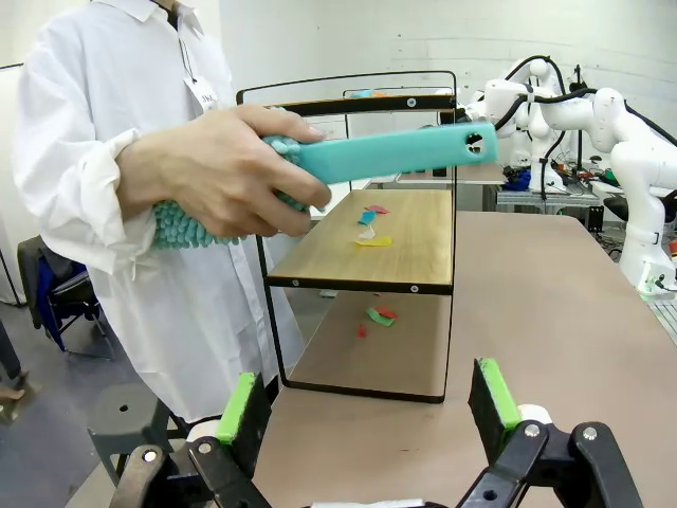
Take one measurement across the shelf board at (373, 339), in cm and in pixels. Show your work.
Physical size ≈ 20.4 cm
Opposite edges: (315, 333), (447, 347)
Size in the image = √((447 − 315)² + (347 − 333)²) = 133 px
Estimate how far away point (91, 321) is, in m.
2.20
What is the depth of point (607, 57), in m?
2.75
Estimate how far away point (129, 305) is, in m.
0.48
